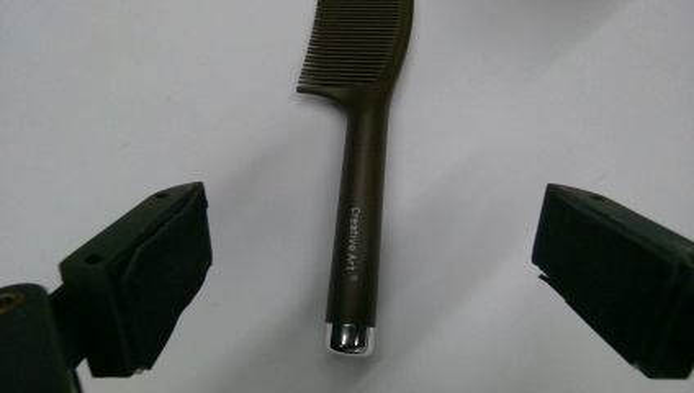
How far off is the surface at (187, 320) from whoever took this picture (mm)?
146 millimeters
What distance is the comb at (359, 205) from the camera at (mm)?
142 millimeters
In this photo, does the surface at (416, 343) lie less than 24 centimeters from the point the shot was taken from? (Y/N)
Y
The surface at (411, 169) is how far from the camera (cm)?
17 centimeters
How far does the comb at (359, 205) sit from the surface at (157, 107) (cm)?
11 centimeters
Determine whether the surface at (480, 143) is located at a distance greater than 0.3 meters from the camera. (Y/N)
N
